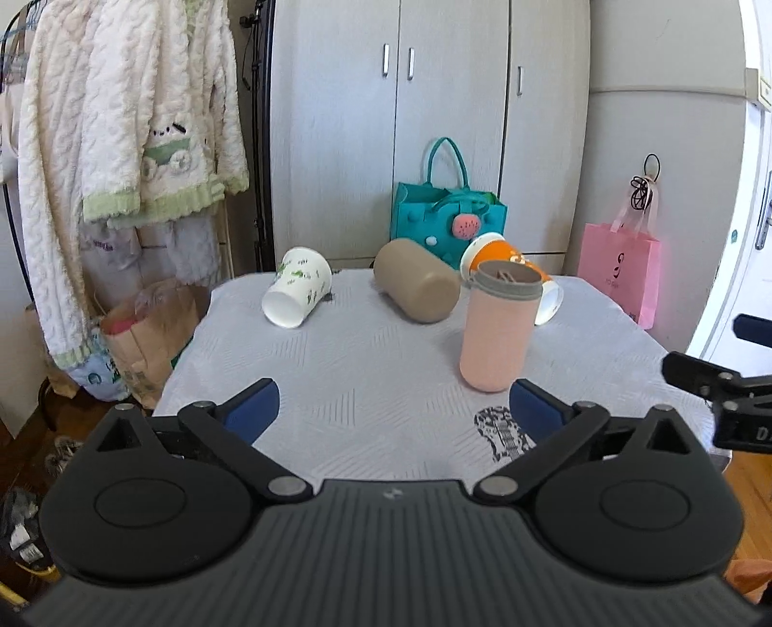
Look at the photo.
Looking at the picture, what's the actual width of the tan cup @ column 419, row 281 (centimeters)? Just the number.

7.4

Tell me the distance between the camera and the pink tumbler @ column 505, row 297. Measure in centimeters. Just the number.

27.1

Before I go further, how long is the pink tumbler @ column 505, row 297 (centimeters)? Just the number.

11.8

